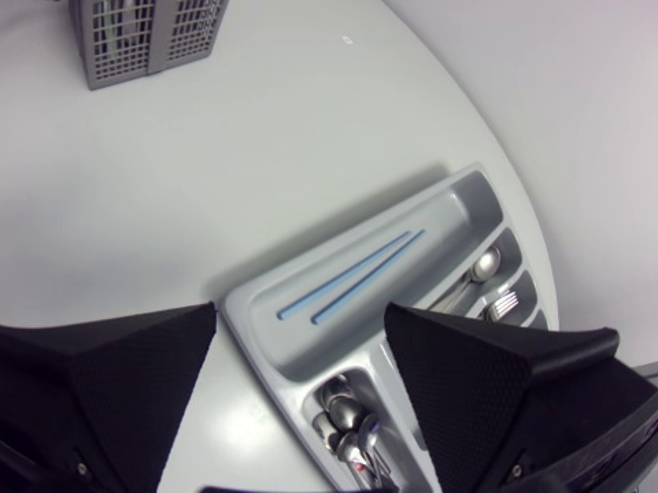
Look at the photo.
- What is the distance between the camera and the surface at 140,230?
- Looks like 21.0cm.
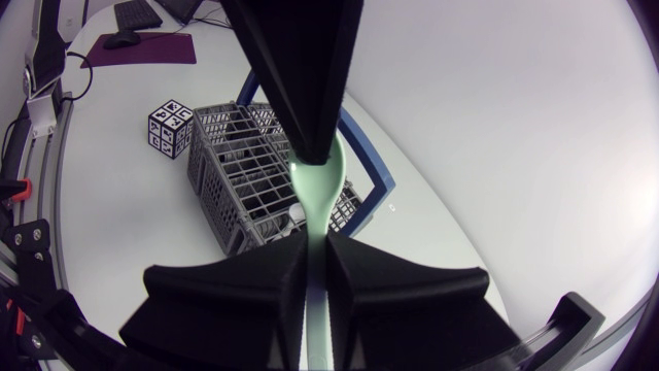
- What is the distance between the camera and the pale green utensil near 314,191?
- Looks like 9.9cm.
